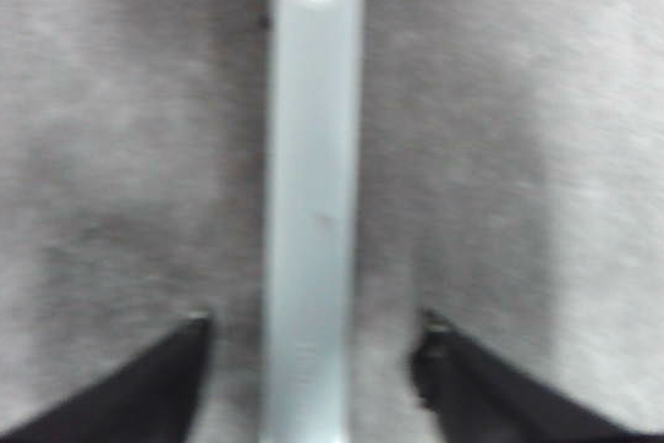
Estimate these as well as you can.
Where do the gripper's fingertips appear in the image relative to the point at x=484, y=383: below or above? Above.
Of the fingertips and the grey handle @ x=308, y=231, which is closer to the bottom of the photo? The fingertips.
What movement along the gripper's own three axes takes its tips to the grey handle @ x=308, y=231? 0.1 cm left, 2.6 cm up, 0.1 cm back.
